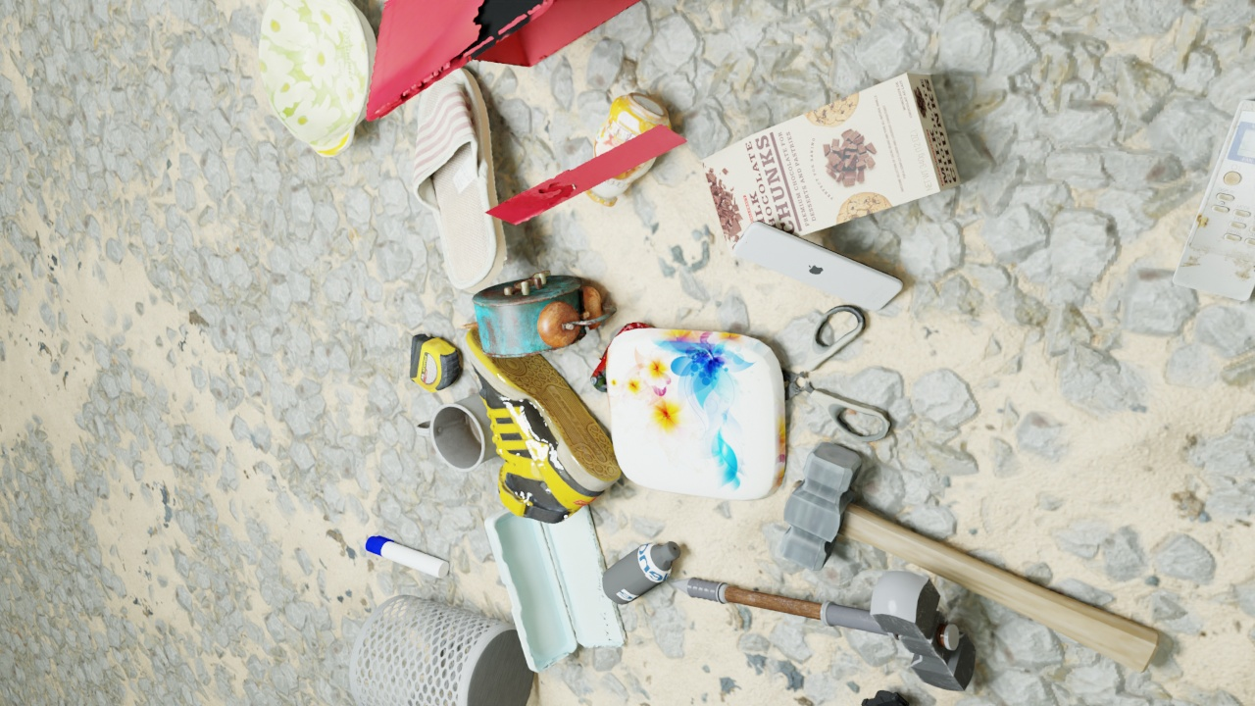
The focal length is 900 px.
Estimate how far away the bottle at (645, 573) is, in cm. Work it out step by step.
Edge pixels: (604, 594), (678, 545)
Physical size ≈ 9.8 cm
Apparent size = √((678 - 604)² + (594 - 545)²) = 89 px
Distance = focal length × physical size / apparent size = 900 × 9.8 / 89 = 99.1 cm
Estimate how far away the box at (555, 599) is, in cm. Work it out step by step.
Edge pixels: (506, 512), (553, 664)
Physical size ≈ 18.8 cm
Apparent size = √((553 - 506)² + (664 - 512)²) = 159 px
Distance = focal length × physical size / apparent size = 900 × 18.8 / 159 = 106.4 cm
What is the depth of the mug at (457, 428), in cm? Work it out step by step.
Edge pixels: (419, 433), (486, 409)
Physical size ≈ 8.6 cm
Apparent size = √((486 - 419)² + (433 - 409)²) = 71 px
Distance = focal length × physical size / apparent size = 900 × 8.6 / 71 = 109.0 cm
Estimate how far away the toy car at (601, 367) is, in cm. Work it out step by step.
Edge pixels: (640, 322), (594, 387)
Physical size ≈ 8.5 cm
Apparent size = √((640 - 594)² + (387 - 322)²) = 80 px
Distance = focal length × physical size / apparent size = 900 × 8.5 / 80 = 95.6 cm
